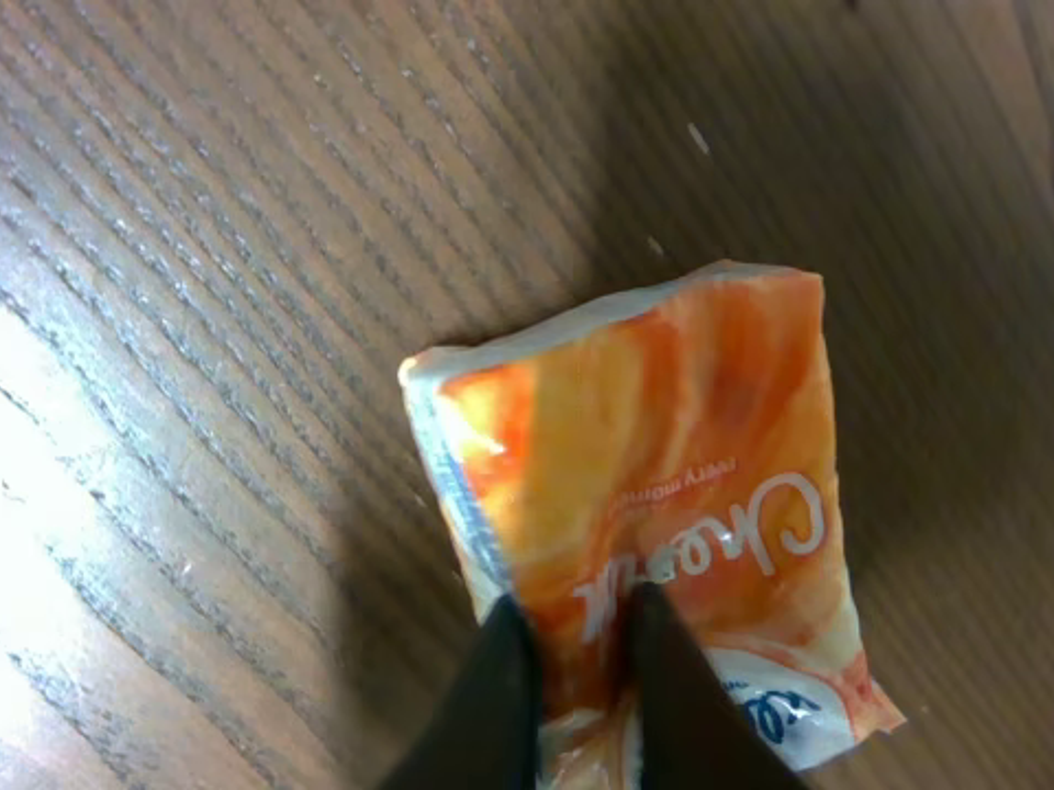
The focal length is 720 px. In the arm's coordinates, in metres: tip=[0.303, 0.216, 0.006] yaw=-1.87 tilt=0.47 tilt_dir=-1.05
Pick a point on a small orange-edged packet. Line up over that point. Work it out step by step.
Small orange-edged packet: at (624, 429)
Spot straight below the gripper: (565, 652)
Gap right in the image ~ 0.006 m
Gap up in the image ~ 0.031 m
Image right, in the arm's axes = (cos(yaw), sin(yaw)) = (cos(-1.87), sin(-1.87)) = (-0.295, -0.956)
Image up, in the arm's axes = (-sin(yaw), cos(yaw)) = (0.956, -0.295)
Move = gap right * image right + gap up * image up = 0.006 * (-0.295, -0.956) + 0.031 * (0.956, -0.295) = (0.028, -0.015) m
New position = tip + move = (0.303, 0.216) + (0.028, -0.015) = (0.331, 0.201) m
Distance to move = sqrt(0.028**2 + (-0.015)**2) = 0.032 m
Lined up already (within 0.02 m)? 0.032 >= 0.02, so no
